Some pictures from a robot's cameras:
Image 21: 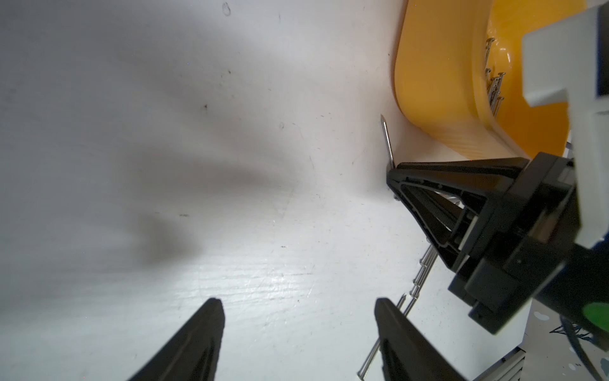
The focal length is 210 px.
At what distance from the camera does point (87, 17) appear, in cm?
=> 8.4 cm
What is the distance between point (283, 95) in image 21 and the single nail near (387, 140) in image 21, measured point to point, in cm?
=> 9.9 cm
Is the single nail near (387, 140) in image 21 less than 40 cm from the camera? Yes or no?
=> Yes
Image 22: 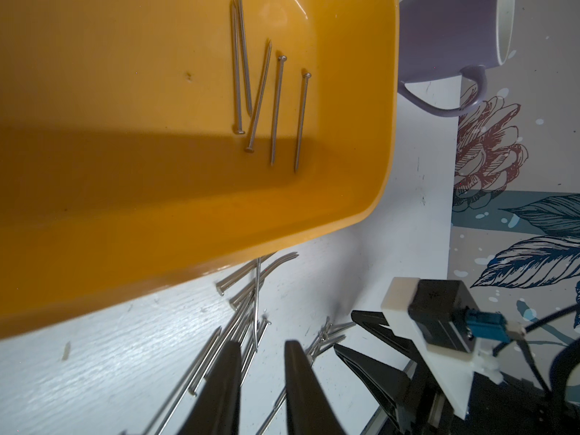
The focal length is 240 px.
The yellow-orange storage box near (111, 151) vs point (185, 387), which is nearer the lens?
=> The yellow-orange storage box near (111, 151)
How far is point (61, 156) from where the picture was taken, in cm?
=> 9.5 cm
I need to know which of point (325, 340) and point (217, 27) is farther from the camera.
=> Point (325, 340)
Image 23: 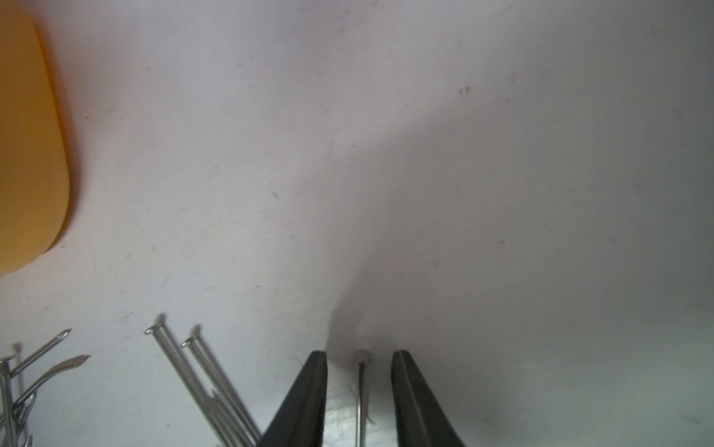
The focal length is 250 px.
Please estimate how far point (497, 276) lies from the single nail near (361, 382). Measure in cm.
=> 6.5 cm
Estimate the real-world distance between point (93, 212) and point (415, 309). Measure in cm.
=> 16.2 cm
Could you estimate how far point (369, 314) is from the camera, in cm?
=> 10.0 cm
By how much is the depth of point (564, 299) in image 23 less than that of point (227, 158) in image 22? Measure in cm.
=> 6.6 cm
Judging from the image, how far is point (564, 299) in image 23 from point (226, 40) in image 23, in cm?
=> 17.0 cm
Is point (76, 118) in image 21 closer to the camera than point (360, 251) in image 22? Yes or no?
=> Yes
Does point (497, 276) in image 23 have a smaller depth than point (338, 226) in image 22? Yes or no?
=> Yes
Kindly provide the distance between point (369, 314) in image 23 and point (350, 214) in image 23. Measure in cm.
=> 3.8 cm
